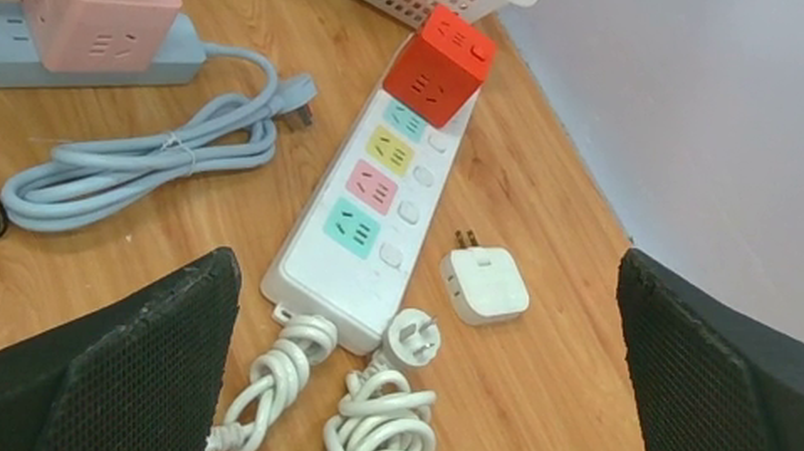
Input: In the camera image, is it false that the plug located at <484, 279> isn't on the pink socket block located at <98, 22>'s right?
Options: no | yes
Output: yes
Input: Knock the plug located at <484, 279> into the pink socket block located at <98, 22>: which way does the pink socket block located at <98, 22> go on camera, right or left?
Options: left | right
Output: left
